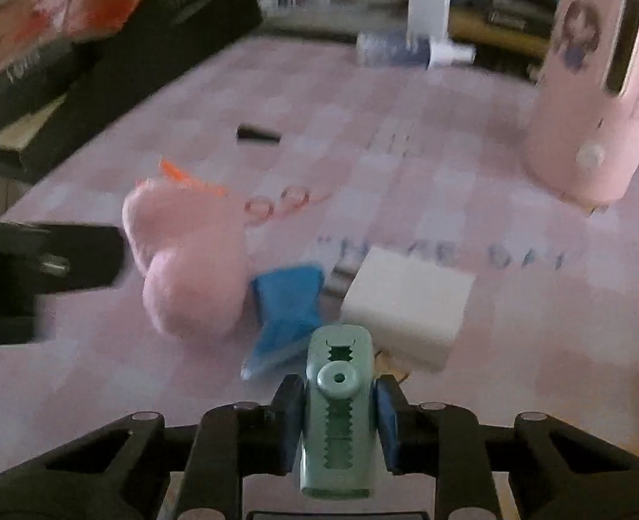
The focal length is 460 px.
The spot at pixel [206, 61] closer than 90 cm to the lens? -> yes
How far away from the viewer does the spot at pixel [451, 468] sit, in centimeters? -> 6.7
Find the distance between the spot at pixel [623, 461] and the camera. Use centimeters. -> 6.5
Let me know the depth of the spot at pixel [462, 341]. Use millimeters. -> 206
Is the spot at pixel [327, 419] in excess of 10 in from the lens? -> no
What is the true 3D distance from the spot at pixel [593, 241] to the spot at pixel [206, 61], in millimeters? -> 414
